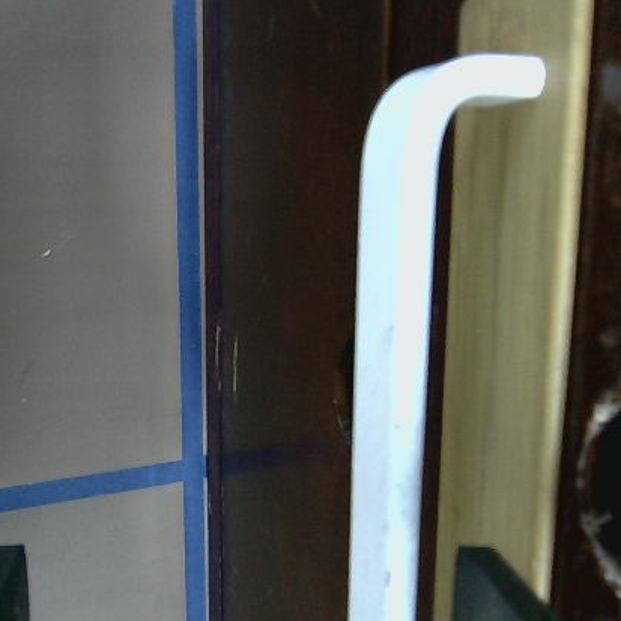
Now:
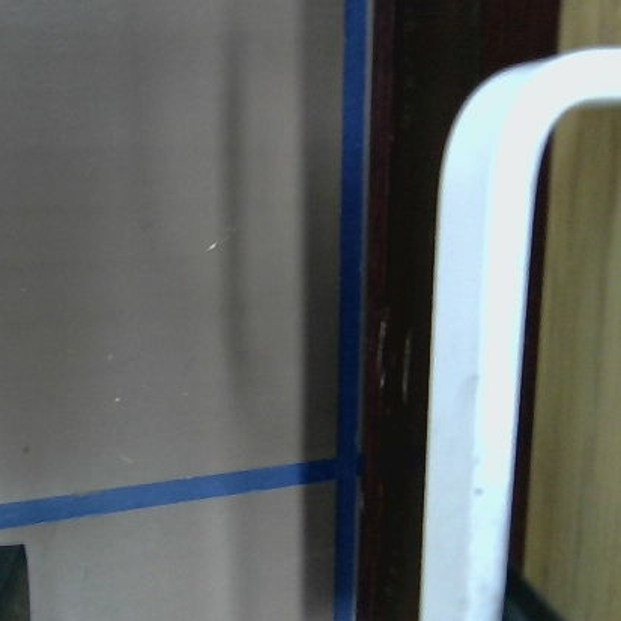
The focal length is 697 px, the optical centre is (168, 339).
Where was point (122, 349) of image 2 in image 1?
out of view
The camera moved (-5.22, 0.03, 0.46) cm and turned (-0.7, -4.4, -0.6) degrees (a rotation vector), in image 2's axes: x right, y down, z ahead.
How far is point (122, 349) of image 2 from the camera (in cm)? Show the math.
In image 1: out of view, so can't triangulate
Depth: about 26.1 cm
